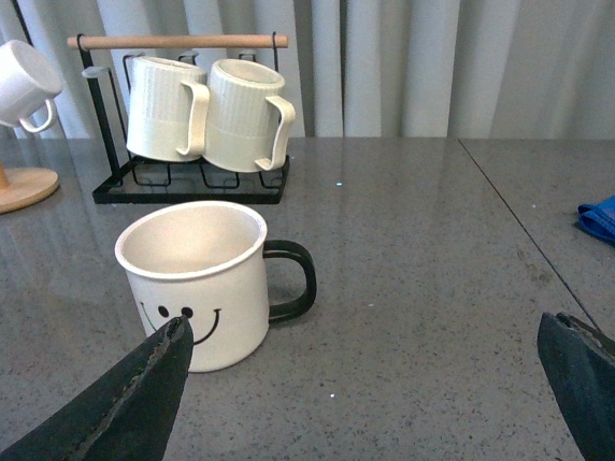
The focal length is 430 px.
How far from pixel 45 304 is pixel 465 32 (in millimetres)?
667

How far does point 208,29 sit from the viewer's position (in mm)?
638

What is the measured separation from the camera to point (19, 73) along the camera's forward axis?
453 mm

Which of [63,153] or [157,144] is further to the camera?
[63,153]

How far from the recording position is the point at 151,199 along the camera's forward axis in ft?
1.710

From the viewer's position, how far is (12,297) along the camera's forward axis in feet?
1.201

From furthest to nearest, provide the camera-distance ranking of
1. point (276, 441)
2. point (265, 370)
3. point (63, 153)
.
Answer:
point (63, 153), point (265, 370), point (276, 441)

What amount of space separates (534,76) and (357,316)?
0.580 metres

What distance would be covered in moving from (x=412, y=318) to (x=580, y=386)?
255mm

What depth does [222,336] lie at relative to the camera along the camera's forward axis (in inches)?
10.84

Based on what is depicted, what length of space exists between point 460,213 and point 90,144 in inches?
23.46

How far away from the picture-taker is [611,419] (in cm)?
7.7

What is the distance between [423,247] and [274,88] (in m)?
0.219

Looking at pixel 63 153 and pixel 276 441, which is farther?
pixel 63 153

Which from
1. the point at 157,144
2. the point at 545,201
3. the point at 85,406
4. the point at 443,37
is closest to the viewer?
the point at 85,406

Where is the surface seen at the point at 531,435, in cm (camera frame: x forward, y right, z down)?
(24.6, 13.2, 12.1)

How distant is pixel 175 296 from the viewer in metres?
0.251

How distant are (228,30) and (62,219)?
0.375m

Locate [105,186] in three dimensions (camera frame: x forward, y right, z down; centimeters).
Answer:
(54.3, -25.4, -5.6)

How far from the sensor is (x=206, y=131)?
45.6 centimetres

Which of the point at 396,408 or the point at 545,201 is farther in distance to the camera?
the point at 545,201

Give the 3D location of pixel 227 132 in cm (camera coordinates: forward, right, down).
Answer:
(44.9, -8.4, -10.2)

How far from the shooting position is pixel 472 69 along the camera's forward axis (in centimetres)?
67.9
